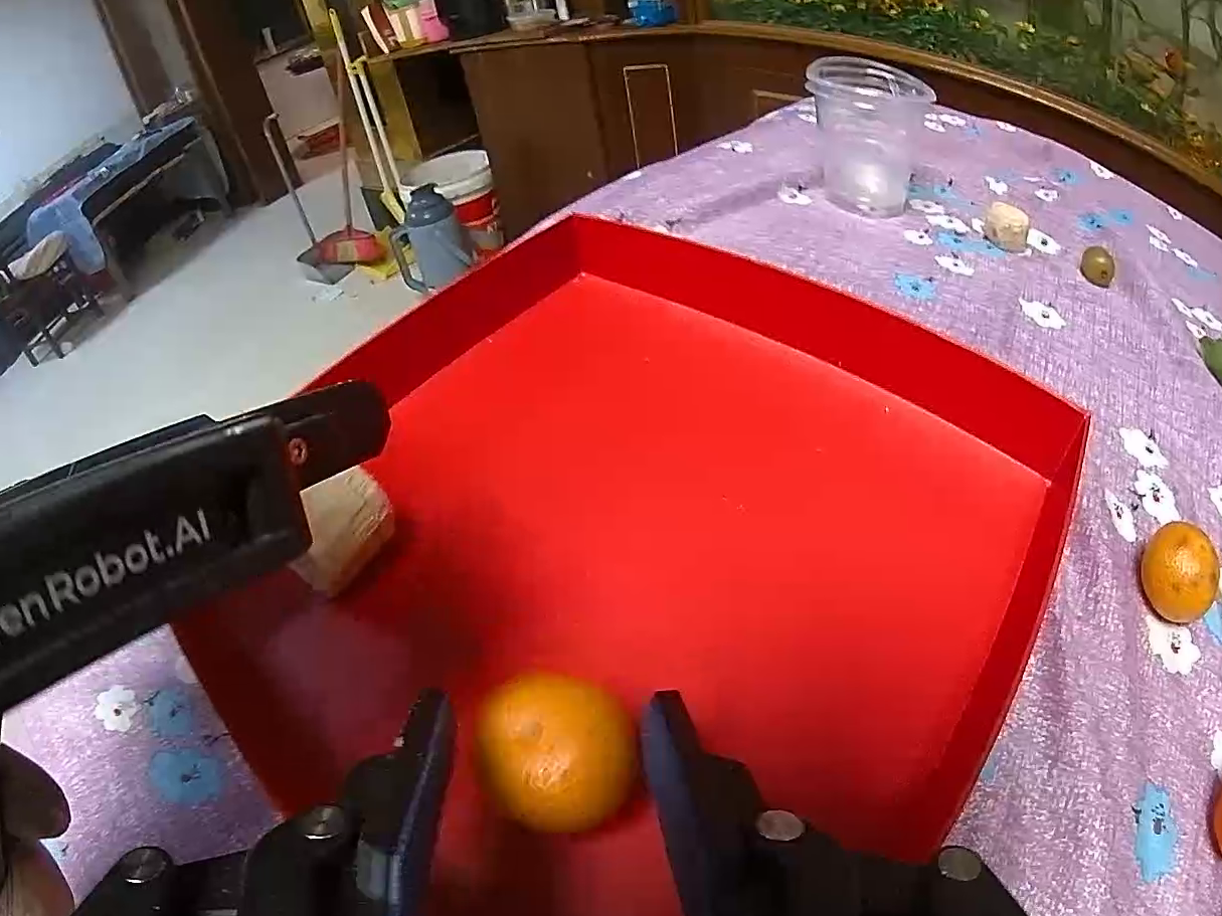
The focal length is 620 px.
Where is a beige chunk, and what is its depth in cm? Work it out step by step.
Pixel: (349, 511)
Opposite edges: (294, 571), (377, 482)
Size in the image = sqrt((377 - 294)**2 + (571 - 482)**2) = 122 px
Physical size ~ 3.7 cm
Distance from the camera = focal length * physical size / size in the image = 620 * 3.7 / 122 = 18.8 cm
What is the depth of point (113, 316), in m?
2.490
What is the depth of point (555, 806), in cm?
11.8
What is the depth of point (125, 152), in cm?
228.1
